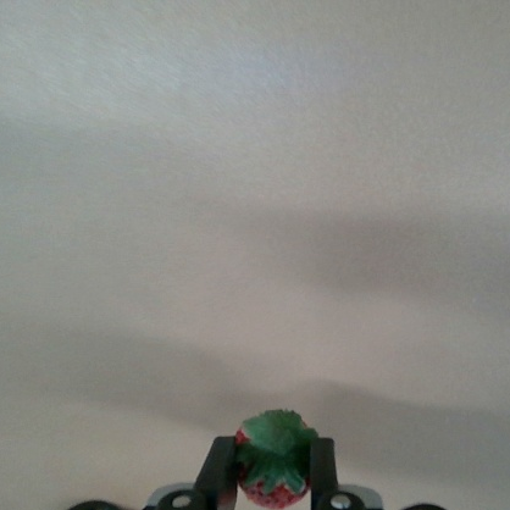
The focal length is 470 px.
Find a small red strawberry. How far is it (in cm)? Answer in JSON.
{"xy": [272, 439], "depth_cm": 14.4}
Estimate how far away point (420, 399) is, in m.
0.202
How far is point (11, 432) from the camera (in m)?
0.220
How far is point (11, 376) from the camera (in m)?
0.213
